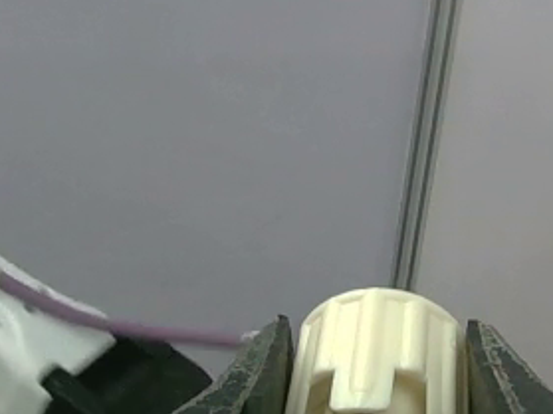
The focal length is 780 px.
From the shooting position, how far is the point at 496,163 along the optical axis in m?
0.99

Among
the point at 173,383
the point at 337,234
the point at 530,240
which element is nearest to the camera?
the point at 173,383

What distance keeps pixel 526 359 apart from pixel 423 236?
9.70 inches

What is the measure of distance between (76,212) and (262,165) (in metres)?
0.23

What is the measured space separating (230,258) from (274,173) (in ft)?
0.40

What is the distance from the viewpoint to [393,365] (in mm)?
119

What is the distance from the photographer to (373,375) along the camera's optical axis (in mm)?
117

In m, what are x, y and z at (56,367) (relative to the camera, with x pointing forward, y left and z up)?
(0.348, 0.093, -0.069)

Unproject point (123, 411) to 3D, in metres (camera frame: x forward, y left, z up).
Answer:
(0.343, 0.065, -0.088)

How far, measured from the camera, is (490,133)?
0.99 meters

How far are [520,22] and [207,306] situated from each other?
20.98 inches

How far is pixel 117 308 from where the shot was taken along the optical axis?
3.144 ft

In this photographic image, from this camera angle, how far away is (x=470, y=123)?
3.362 feet

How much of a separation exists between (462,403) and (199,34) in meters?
0.80

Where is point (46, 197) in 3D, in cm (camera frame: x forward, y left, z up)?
(86.5, 24.0, 1.0)

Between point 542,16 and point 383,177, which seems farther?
point 383,177

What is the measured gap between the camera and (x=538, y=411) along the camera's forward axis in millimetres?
94

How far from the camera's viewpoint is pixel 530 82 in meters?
0.93

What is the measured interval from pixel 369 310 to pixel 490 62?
0.91m

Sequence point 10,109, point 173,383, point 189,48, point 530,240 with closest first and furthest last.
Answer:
1. point 173,383
2. point 10,109
3. point 189,48
4. point 530,240

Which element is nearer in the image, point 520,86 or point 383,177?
point 520,86

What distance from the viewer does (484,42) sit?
98.3cm

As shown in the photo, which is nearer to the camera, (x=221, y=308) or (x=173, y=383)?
(x=173, y=383)
